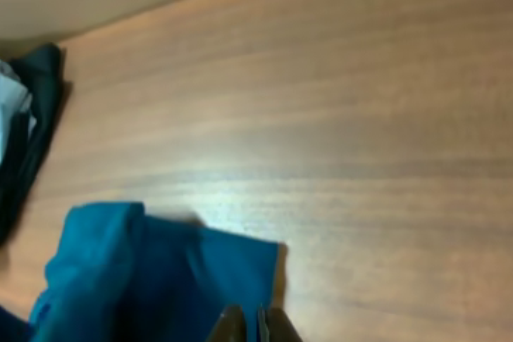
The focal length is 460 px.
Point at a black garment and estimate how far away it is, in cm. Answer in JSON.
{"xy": [37, 66], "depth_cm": 64.3}
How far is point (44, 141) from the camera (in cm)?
62.4
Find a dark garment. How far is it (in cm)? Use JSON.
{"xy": [147, 273], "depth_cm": 41.2}
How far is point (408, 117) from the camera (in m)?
0.360
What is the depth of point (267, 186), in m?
0.414
